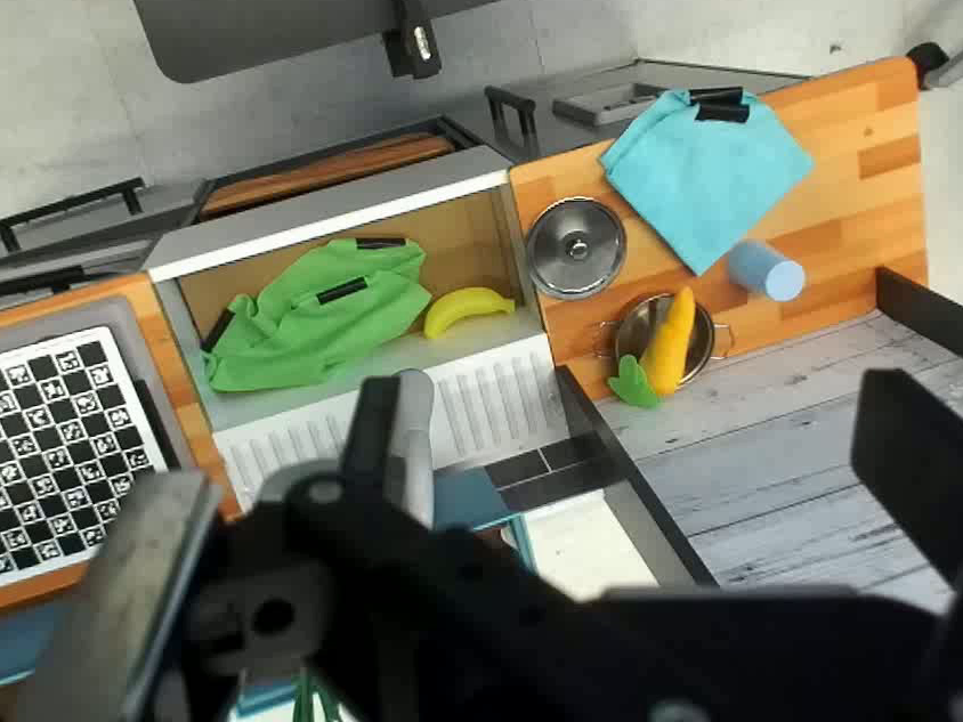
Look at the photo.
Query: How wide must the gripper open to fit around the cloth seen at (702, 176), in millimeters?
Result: about 145mm
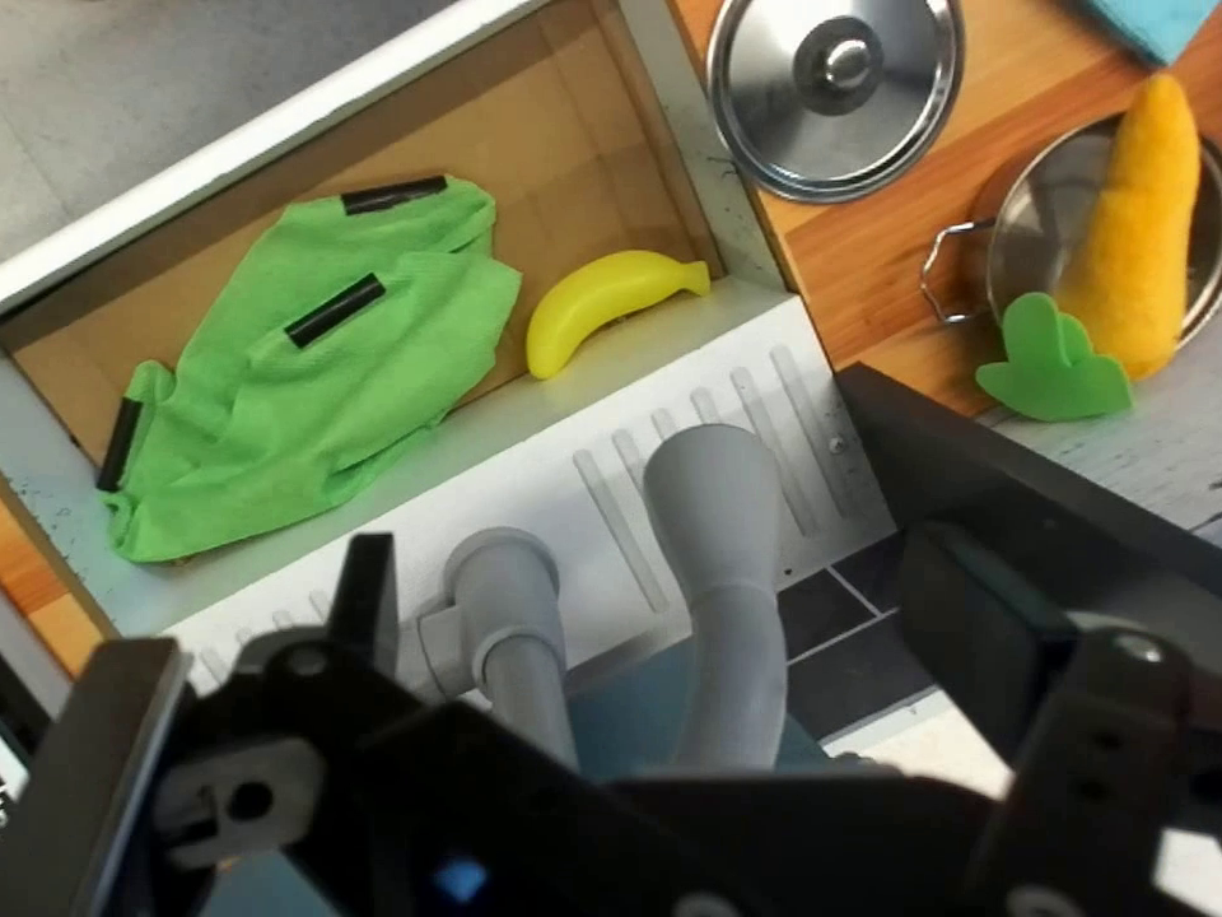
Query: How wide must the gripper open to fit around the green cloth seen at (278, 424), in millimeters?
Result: about 117mm
